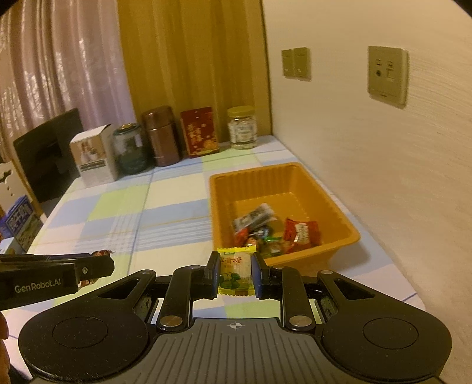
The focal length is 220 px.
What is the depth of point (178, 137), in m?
0.735
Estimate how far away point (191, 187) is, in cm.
59.3
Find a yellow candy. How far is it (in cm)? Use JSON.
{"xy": [236, 272], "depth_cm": 13.0}
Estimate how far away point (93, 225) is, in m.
0.503
